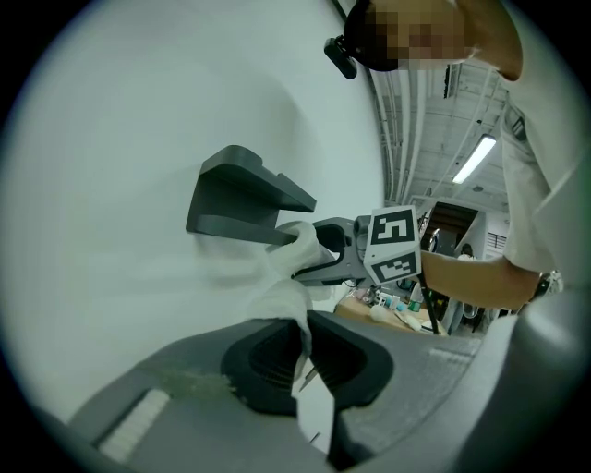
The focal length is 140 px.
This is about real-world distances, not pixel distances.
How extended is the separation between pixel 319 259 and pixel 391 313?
112.1cm

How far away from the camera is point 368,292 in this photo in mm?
1037

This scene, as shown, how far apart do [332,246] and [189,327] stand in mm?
307

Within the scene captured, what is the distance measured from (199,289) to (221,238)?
3.55 inches

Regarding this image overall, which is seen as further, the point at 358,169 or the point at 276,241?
the point at 358,169

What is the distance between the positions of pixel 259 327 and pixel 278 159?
292mm

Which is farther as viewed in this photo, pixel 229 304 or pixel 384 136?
pixel 384 136

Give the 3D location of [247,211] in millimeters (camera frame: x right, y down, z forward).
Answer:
(-88, -47, 237)

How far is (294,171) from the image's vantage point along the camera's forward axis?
1.027 ft

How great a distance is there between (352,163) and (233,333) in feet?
2.516

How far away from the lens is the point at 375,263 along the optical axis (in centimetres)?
14.4

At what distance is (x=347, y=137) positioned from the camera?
53.7 cm

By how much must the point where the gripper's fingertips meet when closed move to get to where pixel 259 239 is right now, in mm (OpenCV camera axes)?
(-58, -51, 66)

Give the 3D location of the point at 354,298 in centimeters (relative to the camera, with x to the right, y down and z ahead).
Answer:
(45.6, 49.4, 102.7)

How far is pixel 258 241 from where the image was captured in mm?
176

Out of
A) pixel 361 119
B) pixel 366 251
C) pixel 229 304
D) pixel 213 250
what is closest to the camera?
pixel 366 251

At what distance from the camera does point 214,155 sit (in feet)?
0.429

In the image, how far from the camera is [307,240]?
0.210 meters

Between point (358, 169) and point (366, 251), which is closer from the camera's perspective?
point (366, 251)

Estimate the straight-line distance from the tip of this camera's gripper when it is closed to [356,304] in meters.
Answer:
1.054

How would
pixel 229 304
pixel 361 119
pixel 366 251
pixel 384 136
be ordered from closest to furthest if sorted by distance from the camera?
1. pixel 366 251
2. pixel 229 304
3. pixel 361 119
4. pixel 384 136

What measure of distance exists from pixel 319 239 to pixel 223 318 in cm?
24.5

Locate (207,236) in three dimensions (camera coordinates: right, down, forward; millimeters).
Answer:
(-135, -1, 188)

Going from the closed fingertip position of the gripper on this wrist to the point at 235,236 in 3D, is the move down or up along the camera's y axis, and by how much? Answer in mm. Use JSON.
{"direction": "up", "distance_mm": 55}

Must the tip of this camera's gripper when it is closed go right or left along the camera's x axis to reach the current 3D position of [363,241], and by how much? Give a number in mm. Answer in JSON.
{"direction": "right", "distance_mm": 84}

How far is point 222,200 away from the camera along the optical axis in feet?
0.646

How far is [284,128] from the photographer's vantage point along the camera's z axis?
259mm
